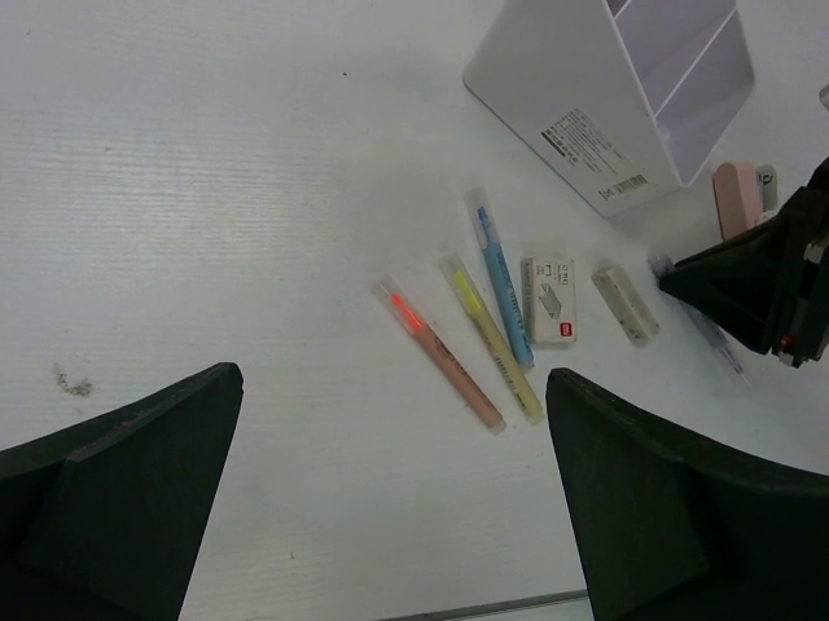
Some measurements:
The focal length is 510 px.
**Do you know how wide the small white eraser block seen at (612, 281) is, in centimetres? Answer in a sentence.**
The small white eraser block seen at (612, 281) is roughly 2.1 centimetres across.

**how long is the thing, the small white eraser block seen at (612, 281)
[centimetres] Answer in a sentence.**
From one end to the other, the small white eraser block seen at (612, 281) is roughly 5.7 centimetres.

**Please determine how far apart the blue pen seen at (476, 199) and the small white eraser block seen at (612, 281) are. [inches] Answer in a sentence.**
The Euclidean distance from the blue pen seen at (476, 199) to the small white eraser block seen at (612, 281) measures 4.0 inches.

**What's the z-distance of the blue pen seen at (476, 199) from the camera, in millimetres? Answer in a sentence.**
The blue pen seen at (476, 199) appears at a camera distance of 323 millimetres.

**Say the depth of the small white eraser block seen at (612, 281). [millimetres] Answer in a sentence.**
The small white eraser block seen at (612, 281) sits 326 millimetres from the camera.

